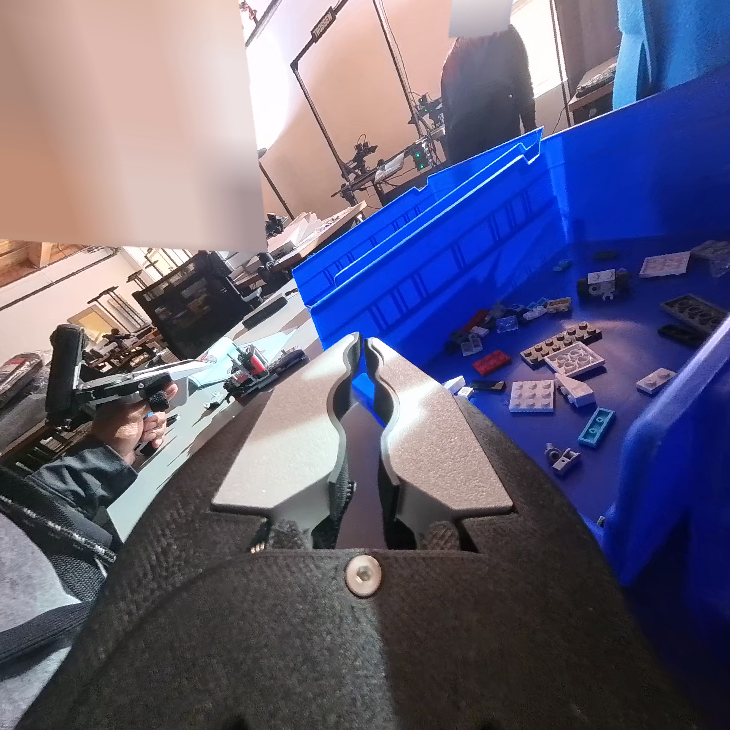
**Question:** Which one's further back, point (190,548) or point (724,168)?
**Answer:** point (724,168)

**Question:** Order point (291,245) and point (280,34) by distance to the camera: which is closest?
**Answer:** point (291,245)

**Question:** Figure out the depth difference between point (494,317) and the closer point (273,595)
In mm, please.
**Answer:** approximately 227 mm

